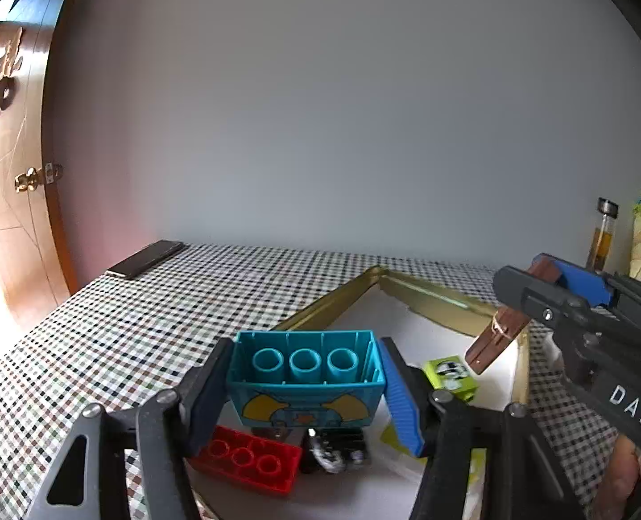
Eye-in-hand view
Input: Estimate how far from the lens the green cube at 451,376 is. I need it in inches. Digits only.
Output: 6.7
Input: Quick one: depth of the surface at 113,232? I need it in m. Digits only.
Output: 0.540
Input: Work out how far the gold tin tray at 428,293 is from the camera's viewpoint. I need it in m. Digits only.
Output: 0.279
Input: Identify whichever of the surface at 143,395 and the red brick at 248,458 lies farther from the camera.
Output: surface at 143,395
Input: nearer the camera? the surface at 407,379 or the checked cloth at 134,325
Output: surface at 407,379
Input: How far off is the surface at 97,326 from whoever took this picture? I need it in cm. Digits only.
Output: 23.5
